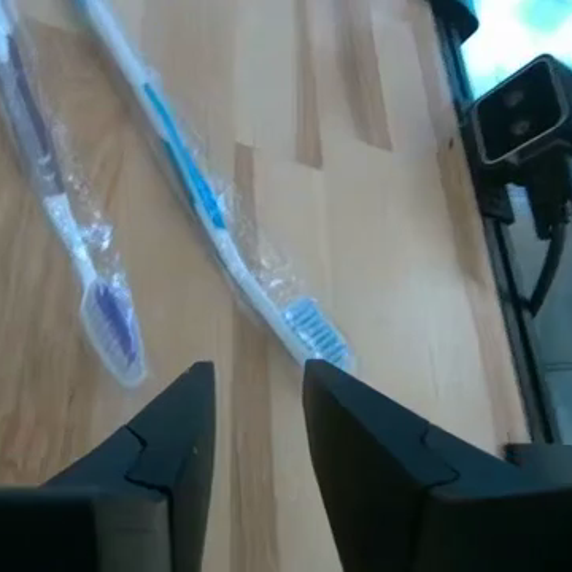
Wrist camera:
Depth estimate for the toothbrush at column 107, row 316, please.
about 15 cm

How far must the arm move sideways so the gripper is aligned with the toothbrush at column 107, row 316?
left by 4 cm

